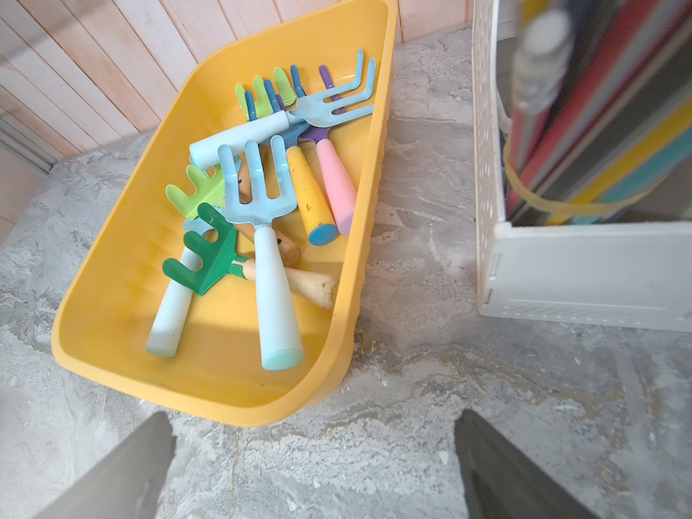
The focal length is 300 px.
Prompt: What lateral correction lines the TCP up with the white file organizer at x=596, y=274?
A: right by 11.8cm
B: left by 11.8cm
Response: A

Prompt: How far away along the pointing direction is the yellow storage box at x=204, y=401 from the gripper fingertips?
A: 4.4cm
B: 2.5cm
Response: A

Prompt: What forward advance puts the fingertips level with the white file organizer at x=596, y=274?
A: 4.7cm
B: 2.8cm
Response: A

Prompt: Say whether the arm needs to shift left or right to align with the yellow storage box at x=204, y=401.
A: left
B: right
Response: A

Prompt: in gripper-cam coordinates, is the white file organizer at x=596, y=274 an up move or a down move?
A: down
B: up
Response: B

